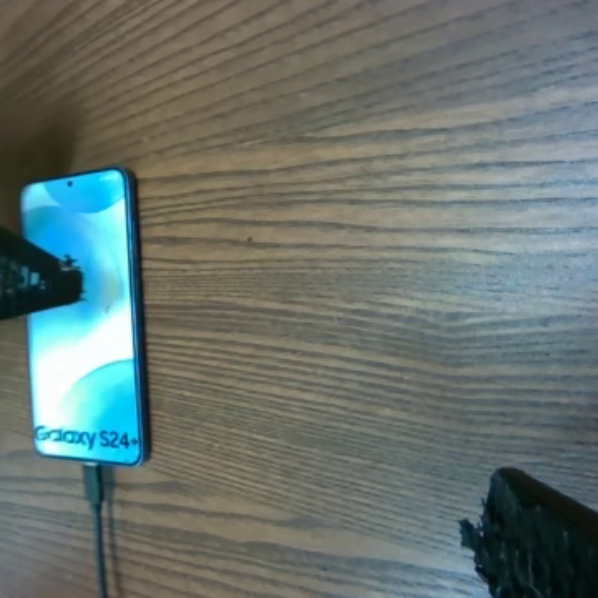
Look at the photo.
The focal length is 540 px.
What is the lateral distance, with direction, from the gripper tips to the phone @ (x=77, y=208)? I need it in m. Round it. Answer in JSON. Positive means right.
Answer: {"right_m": -0.08}
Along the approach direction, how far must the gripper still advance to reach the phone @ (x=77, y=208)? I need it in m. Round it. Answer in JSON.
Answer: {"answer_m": 0.22}
